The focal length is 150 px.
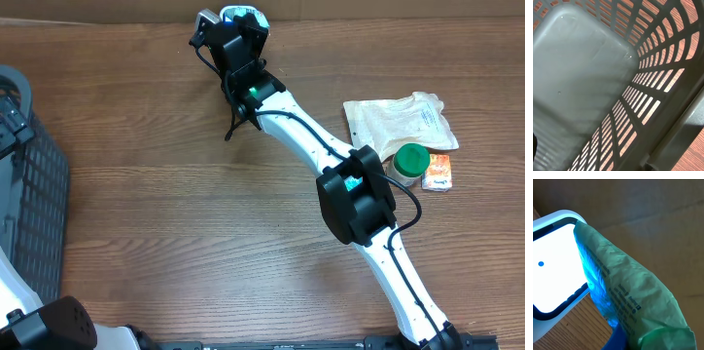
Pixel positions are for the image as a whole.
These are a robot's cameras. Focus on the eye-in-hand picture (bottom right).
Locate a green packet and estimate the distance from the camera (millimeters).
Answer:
(629, 303), 72 millimeters

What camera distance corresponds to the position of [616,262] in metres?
0.088

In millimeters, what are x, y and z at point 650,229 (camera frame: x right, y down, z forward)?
(40, -44, 190)

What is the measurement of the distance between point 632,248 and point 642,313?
0.155 meters

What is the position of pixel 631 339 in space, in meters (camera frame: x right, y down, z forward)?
(0.005, 0.030, 0.062)

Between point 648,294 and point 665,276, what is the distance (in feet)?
0.523

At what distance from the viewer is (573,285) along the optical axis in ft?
0.526

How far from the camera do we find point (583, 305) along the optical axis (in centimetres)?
27.0

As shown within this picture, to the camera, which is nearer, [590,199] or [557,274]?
[557,274]

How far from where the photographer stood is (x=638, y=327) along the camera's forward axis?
0.213 ft

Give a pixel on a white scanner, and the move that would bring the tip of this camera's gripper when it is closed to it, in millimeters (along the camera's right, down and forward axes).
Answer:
[534,269], offset (-82, -30, 44)

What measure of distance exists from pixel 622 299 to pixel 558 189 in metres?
0.188

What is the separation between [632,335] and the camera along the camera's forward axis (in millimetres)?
64

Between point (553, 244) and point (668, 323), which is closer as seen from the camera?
point (668, 323)

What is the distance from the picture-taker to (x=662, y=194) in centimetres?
16.2

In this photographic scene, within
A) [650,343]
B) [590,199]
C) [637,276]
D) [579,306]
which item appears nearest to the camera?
[650,343]

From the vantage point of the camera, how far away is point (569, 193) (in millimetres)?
204

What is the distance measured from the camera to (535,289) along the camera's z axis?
13.9cm

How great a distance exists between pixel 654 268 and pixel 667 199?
0.096 meters
